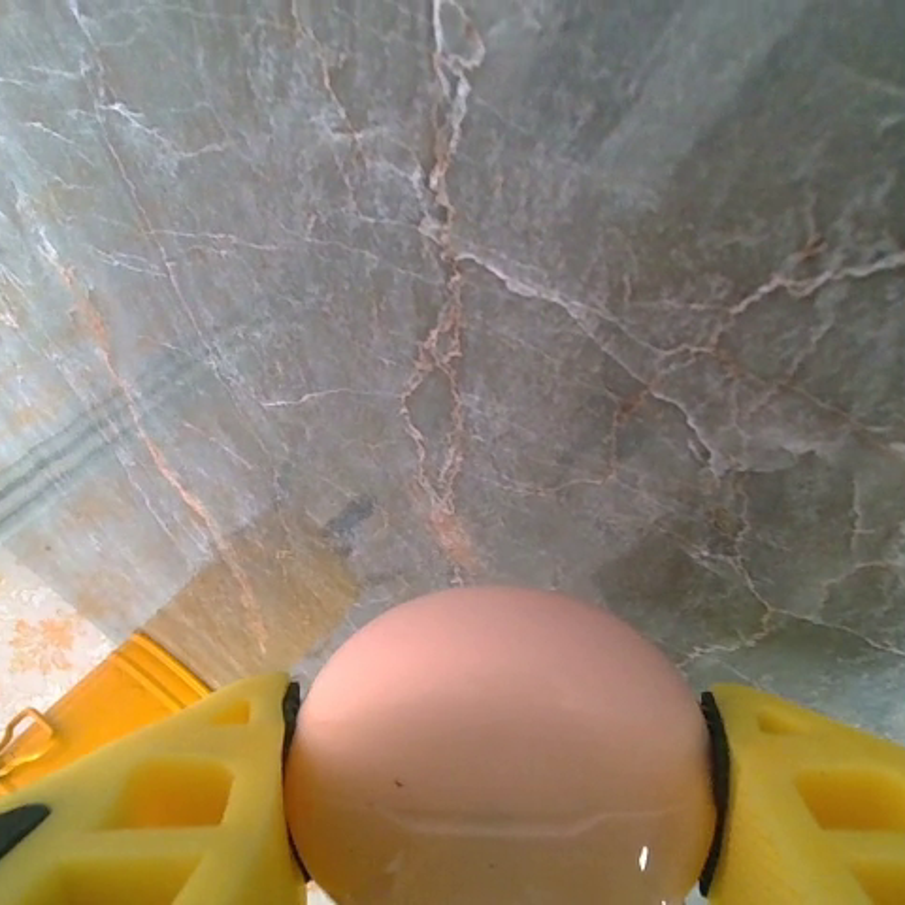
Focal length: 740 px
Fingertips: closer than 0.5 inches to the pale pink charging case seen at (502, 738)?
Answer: No
